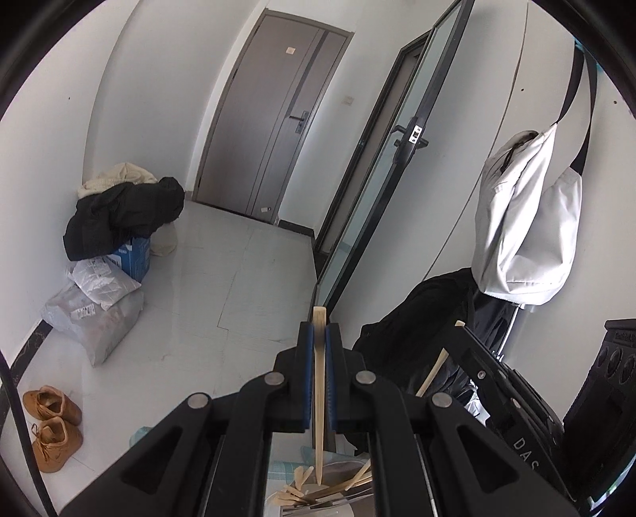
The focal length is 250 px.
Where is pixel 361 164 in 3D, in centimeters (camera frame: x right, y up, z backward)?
(33.3, 81.7, -174.0)

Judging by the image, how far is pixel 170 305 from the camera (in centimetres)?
99.1

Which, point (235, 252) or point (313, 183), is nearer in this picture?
point (235, 252)

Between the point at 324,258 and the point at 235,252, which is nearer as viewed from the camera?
the point at 235,252

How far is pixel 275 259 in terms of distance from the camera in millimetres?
1742

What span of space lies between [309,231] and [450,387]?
2123 millimetres

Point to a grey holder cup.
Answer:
(338, 503)

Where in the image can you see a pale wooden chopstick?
(318,398)

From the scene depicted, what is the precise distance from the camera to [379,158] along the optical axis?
112.6 centimetres

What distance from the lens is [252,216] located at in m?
2.27

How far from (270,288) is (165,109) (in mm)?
1328

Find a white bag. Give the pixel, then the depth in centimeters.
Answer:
(525, 223), 24.9 centimeters

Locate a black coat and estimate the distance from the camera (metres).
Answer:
[429, 313], 0.440 metres

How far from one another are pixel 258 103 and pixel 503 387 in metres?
2.31

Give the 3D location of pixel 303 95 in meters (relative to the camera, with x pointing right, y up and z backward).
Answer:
(-0.127, 1.512, -1.716)

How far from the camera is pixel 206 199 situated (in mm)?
2135

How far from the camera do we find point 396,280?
79.6cm

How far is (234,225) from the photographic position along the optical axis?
1.99 meters

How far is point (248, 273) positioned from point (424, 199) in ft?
3.61

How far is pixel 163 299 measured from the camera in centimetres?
99.6

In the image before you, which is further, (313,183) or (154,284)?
(313,183)

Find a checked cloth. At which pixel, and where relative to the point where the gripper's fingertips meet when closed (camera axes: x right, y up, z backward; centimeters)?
[278,475], offset (-6.0, -27.7, -14.5)
